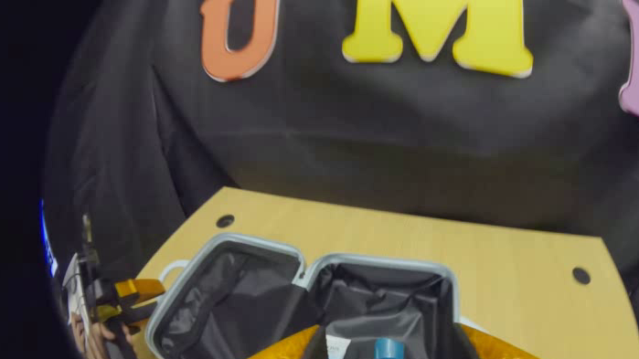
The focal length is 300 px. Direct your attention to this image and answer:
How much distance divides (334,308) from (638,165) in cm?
76.3

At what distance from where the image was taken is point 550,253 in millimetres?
463

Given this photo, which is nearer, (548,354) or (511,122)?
(548,354)

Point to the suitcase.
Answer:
(306, 298)

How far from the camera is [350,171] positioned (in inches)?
27.01

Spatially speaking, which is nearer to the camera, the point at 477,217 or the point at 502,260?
the point at 502,260

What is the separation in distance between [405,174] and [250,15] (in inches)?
21.24

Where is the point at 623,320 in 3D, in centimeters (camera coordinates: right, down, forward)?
(52.8, 26.3, 25.9)

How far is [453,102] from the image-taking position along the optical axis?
52.8 centimetres

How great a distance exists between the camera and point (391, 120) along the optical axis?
593 mm

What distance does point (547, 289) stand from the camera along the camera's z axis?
0.387 m

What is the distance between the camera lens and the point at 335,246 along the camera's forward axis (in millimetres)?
576

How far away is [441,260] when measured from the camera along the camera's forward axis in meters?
0.506

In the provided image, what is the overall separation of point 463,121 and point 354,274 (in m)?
0.392

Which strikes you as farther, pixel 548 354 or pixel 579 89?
pixel 579 89

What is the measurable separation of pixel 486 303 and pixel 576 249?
0.289 metres

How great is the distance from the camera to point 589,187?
48.1cm

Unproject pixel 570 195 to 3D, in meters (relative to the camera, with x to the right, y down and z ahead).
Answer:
(0.564, 0.018, 0.509)
